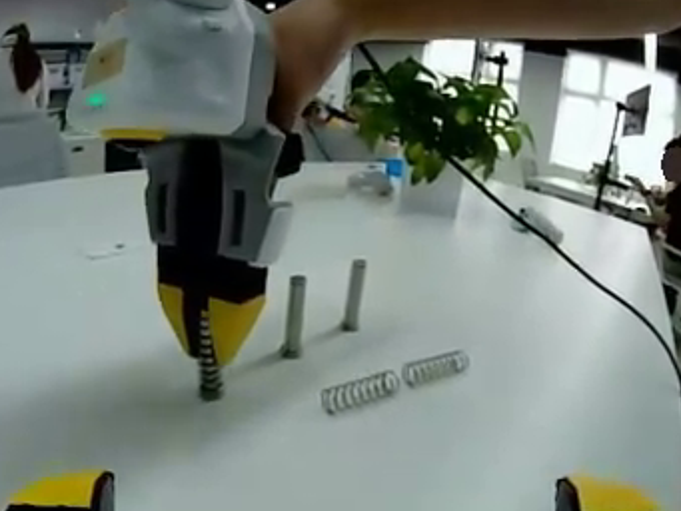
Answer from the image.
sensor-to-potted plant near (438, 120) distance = 80.8 cm
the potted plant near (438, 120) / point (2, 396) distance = 82.2 cm
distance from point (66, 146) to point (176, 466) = 293.4 cm
